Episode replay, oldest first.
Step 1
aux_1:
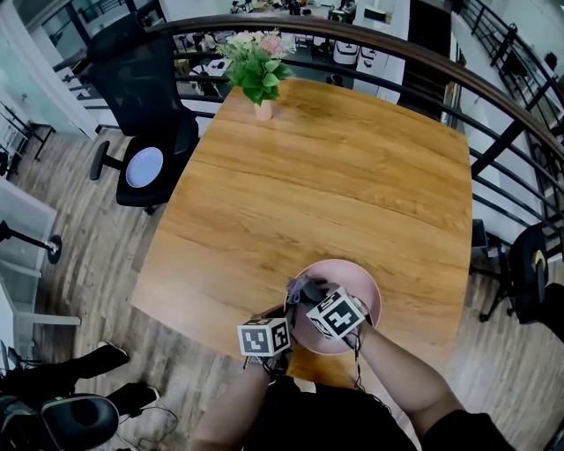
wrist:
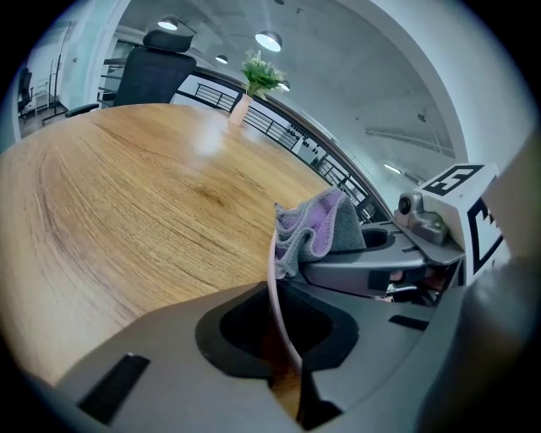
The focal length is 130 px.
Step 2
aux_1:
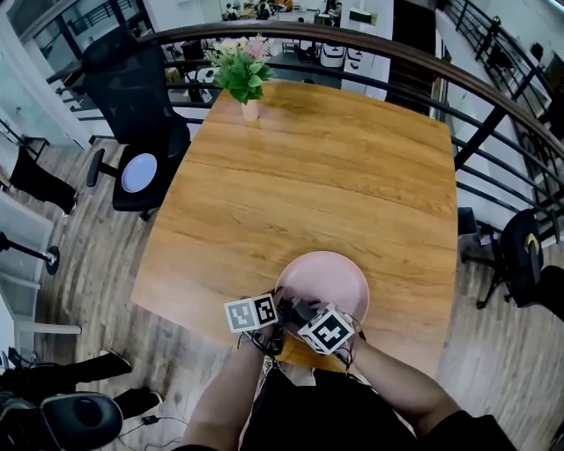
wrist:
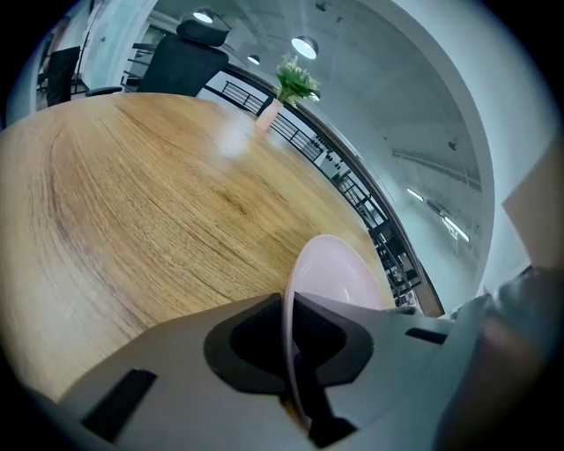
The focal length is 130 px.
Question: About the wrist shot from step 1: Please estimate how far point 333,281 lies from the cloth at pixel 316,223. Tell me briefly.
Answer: The estimated distance from the cloth at pixel 316,223 to point 333,281 is 0.050 m.

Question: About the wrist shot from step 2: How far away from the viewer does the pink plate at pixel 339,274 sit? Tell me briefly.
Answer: The estimated depth of the pink plate at pixel 339,274 from the camera is 0.173 m.

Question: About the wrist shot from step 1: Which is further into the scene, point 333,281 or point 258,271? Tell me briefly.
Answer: Depth comparison of point 333,281 and point 258,271: the farther is point 258,271.

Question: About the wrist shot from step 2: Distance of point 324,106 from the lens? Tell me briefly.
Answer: Point 324,106 sits 3.719 m from the camera.

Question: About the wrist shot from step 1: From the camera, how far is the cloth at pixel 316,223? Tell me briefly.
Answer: The camera sees the cloth at pixel 316,223 at a depth of 0.100 m.

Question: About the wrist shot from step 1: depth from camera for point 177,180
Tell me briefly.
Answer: The range from the camera to point 177,180 is 0.127 m.

